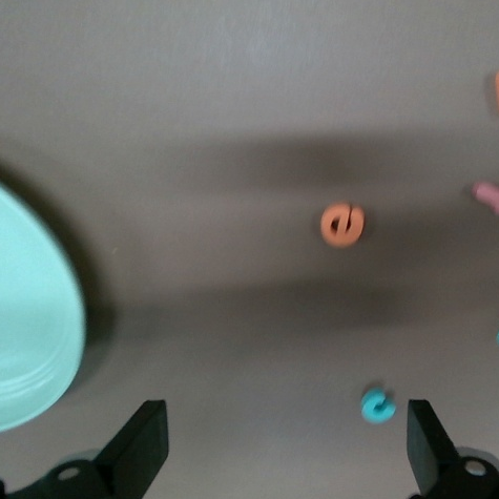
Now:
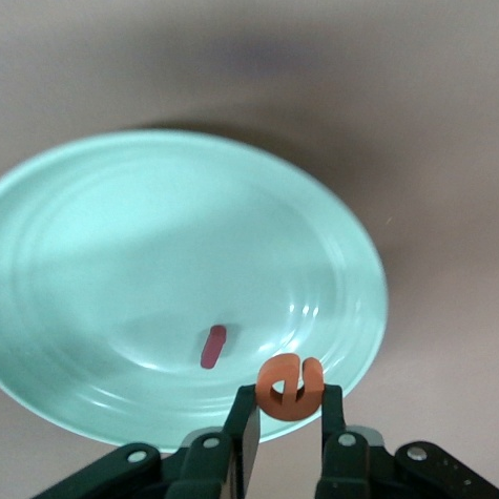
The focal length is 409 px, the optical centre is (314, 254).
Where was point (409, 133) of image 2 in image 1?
[124, 186]
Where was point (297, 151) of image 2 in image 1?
[32, 181]
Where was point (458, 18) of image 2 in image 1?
[154, 109]
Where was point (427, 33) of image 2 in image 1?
[130, 114]
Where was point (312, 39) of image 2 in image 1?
[41, 102]
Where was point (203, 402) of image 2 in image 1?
out of view
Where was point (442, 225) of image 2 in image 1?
[163, 267]
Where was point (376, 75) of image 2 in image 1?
[93, 136]
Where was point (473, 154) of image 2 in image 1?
[181, 213]
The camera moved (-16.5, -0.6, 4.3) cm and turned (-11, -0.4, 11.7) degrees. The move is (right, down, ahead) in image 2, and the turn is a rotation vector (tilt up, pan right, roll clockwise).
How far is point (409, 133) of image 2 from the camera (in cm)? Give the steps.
Match in image 1: (124, 186)
Lens distortion: small
Without the rotation = (124, 186) rotated by (11, 0.4, -11.7) degrees = (101, 145)
Parallax in x = 101 - 409 = -308 px
Pixels from centre = 101 - 314 = -213 px
Depth = (focal length * move right - pixels from centre * move ahead) / parallax = (409 * (-16.5) - (-213) * 4.3) / (-308) = (-6748.5 - (-915.9)) / (-308) = -5832.6 / (-308) = 18.9 cm
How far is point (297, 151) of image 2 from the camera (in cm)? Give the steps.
Match in image 1: (32, 181)
Lens distortion: small
Without the rotation = (32, 181) rotated by (11, 0.4, -11.7) degrees = (8, 160)
Parallax in x = 8 - 297 = -289 px
Pixels from centre = 8 - 314 = -306 px
Depth = (focal length * move right - pixels from centre * move ahead) / parallax = (409 * (-16.5) - (-306) * 4.3) / (-289) = (-6748.5 - (-1315.8)) / (-289) = -5432.7 / (-289) = 18.8 cm
